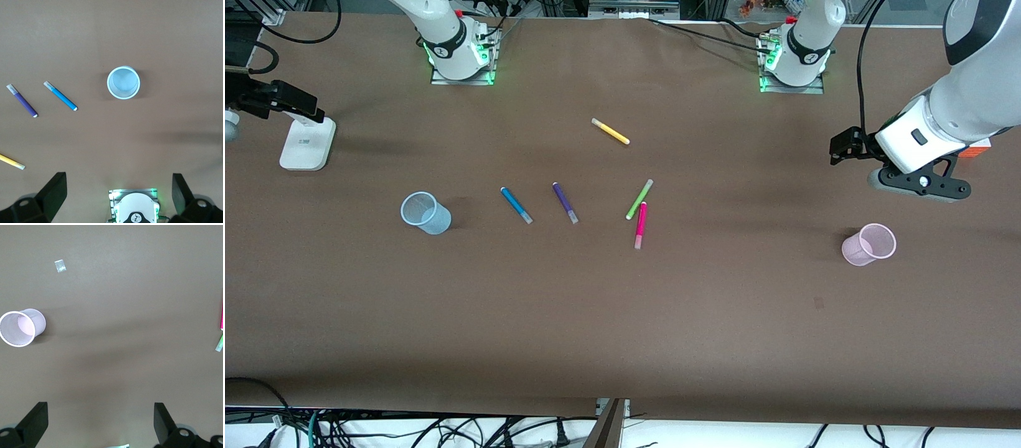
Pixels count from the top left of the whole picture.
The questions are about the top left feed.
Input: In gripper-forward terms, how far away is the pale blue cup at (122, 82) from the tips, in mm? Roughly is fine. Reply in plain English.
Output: Along where the gripper points, the separation between its tips and the pale blue cup at (122, 82) is 430 millimetres.
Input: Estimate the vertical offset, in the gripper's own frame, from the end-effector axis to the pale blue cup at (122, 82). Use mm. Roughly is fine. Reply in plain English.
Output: The TCP, moving up or down in the tool frame to center on the pale blue cup at (122, 82), needs to go 106 millimetres up.
